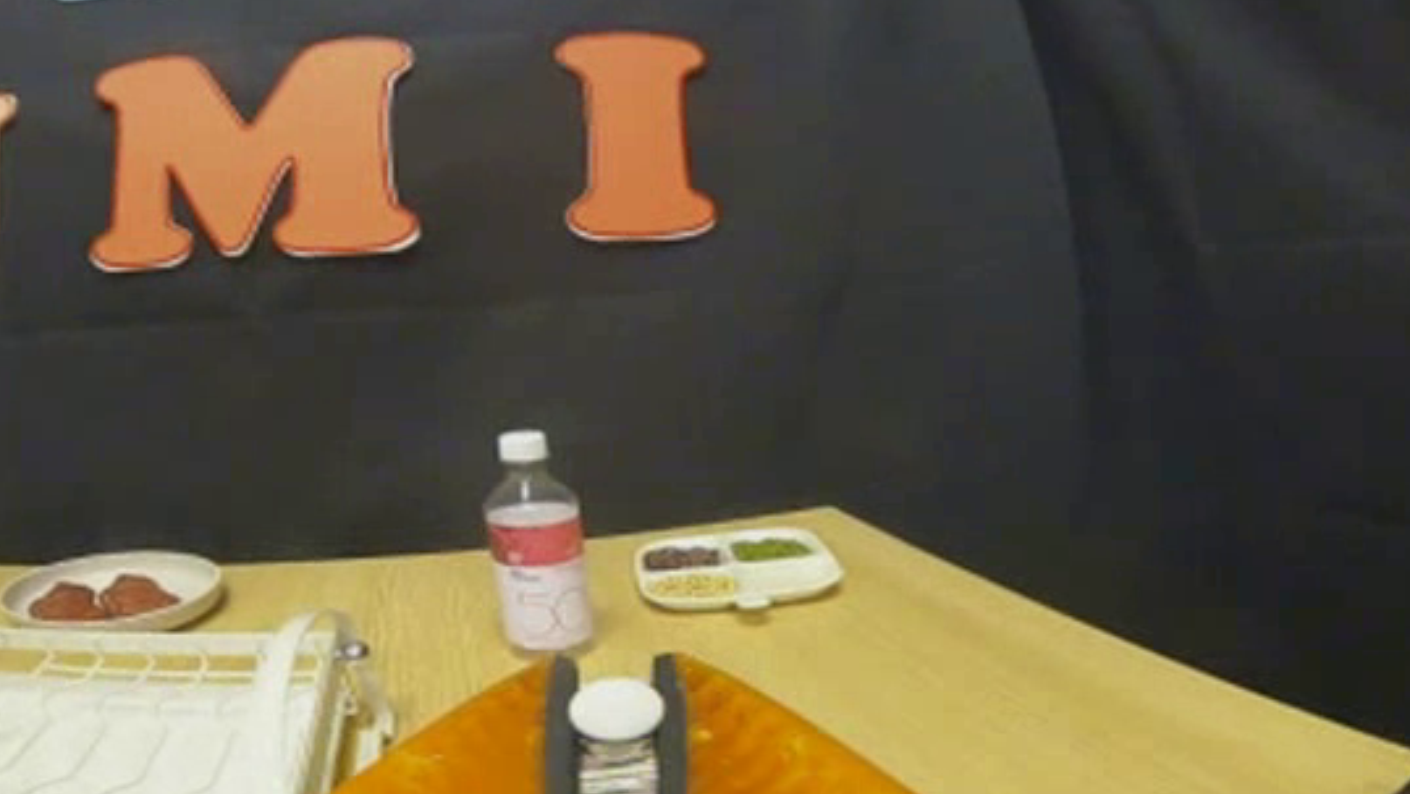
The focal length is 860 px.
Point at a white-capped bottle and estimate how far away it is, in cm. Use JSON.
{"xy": [535, 541], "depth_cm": 52.4}
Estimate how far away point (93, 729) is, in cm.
41.2
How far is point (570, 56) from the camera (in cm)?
81.7
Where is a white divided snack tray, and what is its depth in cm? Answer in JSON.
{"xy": [745, 580], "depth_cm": 62.8}
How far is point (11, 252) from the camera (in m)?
0.747
